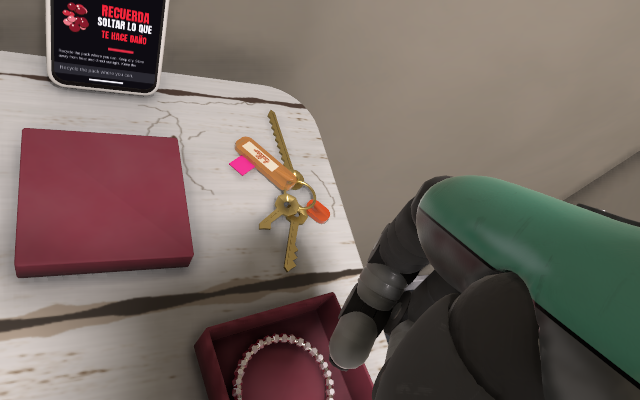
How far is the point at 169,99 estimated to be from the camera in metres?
0.357

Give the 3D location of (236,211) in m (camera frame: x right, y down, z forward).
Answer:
(-0.059, 0.008, 0.327)

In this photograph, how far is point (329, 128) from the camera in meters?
0.555

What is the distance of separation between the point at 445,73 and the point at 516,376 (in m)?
0.483

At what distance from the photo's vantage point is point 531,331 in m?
0.085

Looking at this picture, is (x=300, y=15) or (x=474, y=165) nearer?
(x=300, y=15)

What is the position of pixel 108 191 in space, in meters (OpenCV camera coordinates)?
(-0.128, -0.005, 0.277)

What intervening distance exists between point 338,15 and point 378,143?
0.228m

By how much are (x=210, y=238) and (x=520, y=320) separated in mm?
247

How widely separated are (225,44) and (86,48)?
0.128 meters

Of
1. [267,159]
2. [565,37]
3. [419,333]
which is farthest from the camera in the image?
[565,37]

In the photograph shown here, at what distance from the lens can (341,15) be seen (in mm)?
413

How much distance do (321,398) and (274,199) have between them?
0.143 meters

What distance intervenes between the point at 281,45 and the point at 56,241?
264mm

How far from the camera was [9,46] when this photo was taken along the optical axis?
0.356 meters

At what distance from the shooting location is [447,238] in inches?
4.89

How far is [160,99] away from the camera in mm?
353

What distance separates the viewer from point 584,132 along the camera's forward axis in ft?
2.433

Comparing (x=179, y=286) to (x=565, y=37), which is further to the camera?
(x=565, y=37)

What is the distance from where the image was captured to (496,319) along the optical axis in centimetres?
8.8

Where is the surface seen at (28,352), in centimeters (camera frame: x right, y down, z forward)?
(-14.6, 7.7, 23.1)

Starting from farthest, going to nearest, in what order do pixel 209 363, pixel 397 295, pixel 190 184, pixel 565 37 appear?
pixel 565 37 → pixel 190 184 → pixel 209 363 → pixel 397 295

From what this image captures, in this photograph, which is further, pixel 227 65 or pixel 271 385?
pixel 227 65
